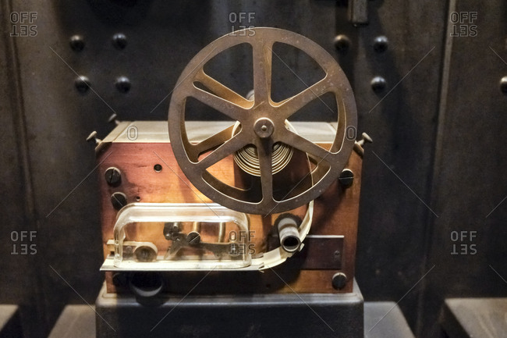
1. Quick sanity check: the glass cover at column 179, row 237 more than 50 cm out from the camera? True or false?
True
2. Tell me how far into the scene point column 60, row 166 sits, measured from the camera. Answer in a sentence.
Measured from the camera, point column 60, row 166 is 91.7 cm away.
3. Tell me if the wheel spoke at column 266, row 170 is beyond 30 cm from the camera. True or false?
True
